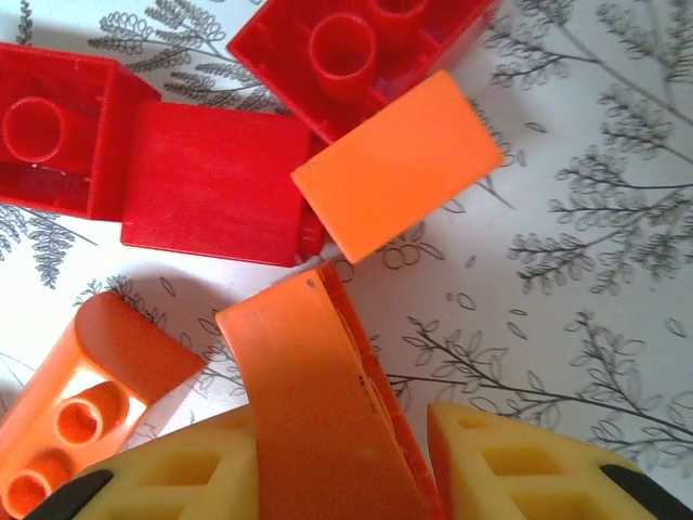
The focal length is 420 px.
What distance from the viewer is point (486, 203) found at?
0.101 meters

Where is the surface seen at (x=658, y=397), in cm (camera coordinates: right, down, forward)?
(7.4, 3.3, 10.1)

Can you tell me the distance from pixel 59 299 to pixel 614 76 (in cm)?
14.8

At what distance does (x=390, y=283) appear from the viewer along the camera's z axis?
103mm

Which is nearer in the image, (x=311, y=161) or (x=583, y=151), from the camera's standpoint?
(x=311, y=161)

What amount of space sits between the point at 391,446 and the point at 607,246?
0.072m

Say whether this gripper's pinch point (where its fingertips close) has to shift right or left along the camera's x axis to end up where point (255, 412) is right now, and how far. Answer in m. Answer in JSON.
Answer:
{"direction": "left", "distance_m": 0.017}

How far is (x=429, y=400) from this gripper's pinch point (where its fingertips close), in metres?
0.021

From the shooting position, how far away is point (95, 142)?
87 millimetres

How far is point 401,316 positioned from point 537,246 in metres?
0.037

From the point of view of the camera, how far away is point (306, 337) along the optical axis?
0.228ft

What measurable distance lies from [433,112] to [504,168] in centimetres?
3.8

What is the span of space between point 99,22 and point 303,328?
9.6 centimetres

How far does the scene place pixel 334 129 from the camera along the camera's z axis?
0.080 m

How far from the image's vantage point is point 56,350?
0.085 meters

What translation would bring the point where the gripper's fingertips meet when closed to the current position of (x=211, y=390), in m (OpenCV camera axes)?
(-0.036, -0.003, 0.012)

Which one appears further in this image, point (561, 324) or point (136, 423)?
point (561, 324)

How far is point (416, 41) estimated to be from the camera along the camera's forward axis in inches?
3.24

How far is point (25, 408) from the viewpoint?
0.084 meters

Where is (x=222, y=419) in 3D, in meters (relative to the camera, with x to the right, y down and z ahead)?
(-0.024, 0.031, 0.081)

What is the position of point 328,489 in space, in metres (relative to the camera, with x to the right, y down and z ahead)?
(-0.003, 0.038, 0.069)

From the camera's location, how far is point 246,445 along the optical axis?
0.231ft

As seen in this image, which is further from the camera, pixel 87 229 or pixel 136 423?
pixel 87 229
